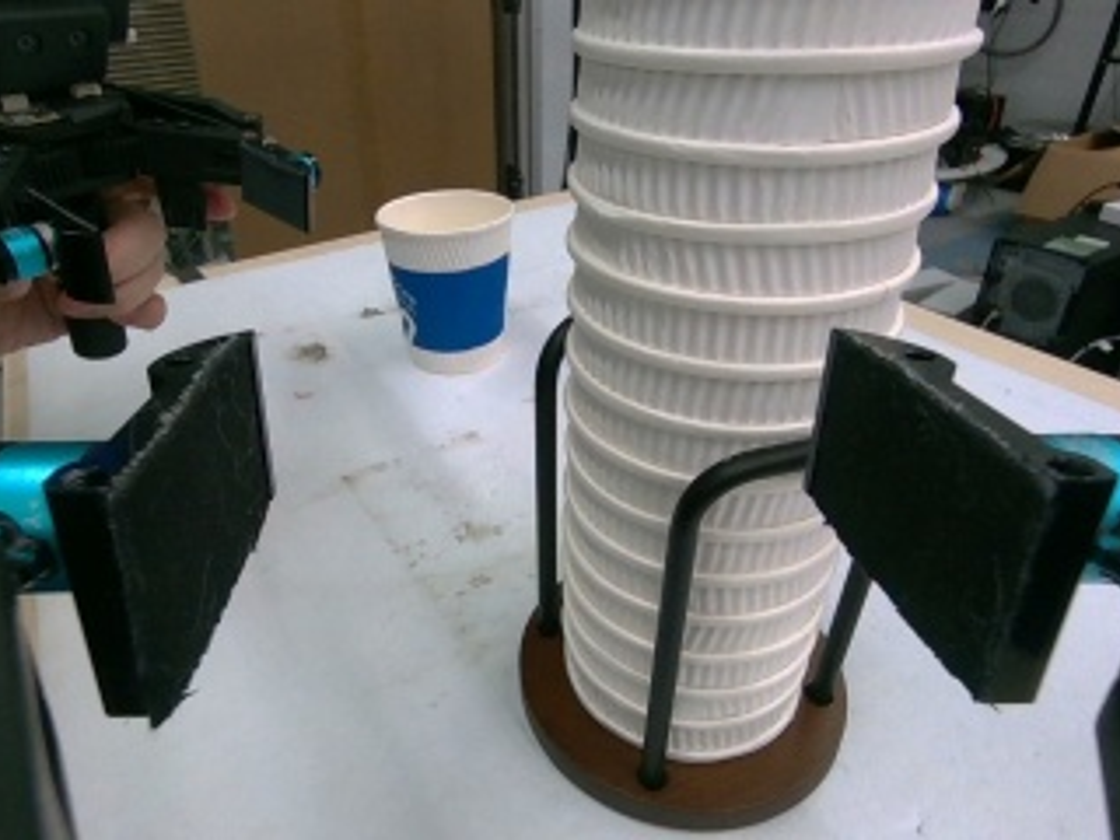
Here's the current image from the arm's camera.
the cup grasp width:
6.5 cm.
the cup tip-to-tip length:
11.6 cm.
